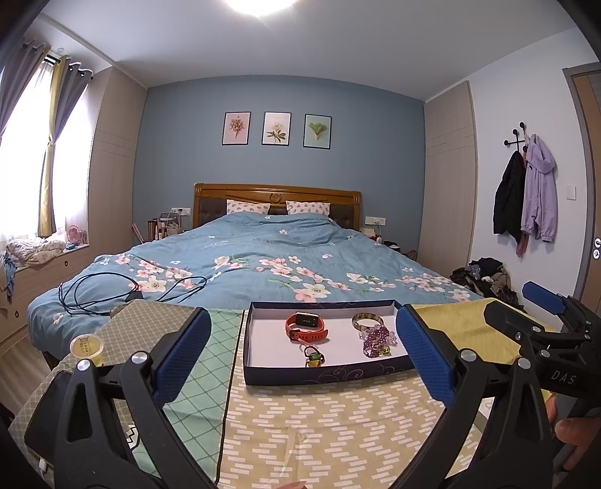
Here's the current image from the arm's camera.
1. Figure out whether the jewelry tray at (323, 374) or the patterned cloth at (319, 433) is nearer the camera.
the patterned cloth
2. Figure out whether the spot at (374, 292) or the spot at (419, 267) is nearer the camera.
the spot at (374, 292)
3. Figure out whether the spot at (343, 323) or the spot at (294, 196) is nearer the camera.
the spot at (343, 323)
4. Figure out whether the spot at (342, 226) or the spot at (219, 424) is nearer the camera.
the spot at (219, 424)
